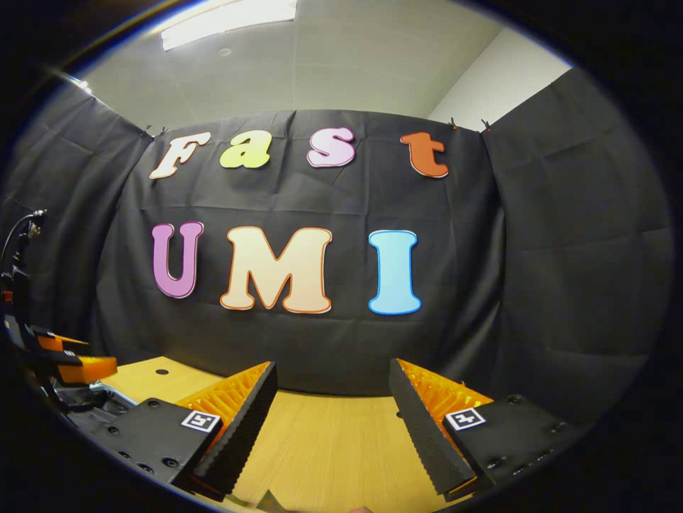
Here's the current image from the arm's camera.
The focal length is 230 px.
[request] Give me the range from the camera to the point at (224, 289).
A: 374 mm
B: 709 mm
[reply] B: 709 mm
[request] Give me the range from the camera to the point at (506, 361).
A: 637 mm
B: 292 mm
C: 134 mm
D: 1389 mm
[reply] A: 637 mm
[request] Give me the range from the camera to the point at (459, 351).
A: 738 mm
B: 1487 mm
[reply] A: 738 mm
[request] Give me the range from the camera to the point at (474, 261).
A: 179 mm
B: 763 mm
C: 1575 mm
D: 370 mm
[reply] B: 763 mm
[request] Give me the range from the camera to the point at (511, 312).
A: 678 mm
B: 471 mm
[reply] A: 678 mm
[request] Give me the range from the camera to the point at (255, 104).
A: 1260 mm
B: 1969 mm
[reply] B: 1969 mm
